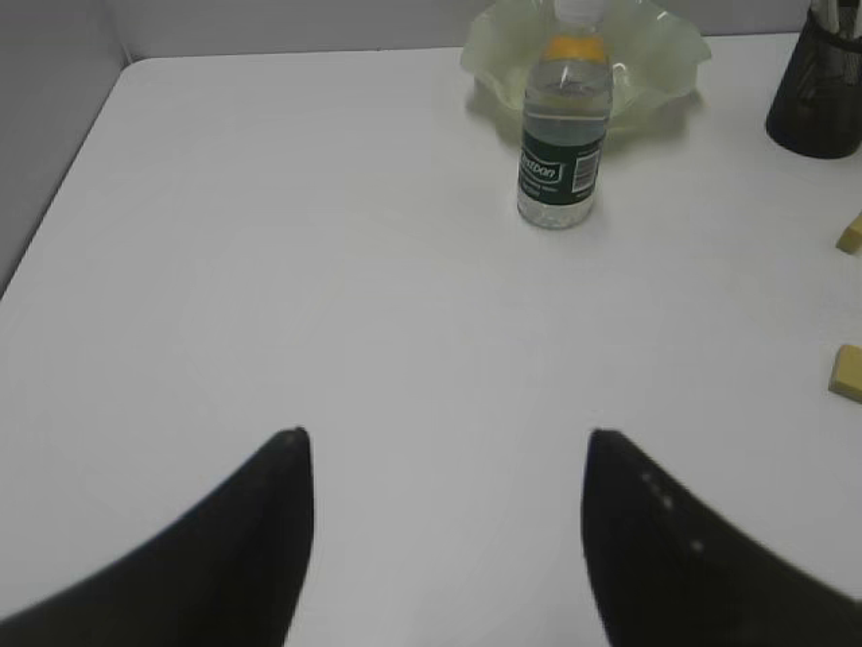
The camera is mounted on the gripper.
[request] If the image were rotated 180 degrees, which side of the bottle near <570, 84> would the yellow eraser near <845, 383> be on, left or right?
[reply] left
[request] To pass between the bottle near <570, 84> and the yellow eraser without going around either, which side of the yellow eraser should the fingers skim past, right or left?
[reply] left
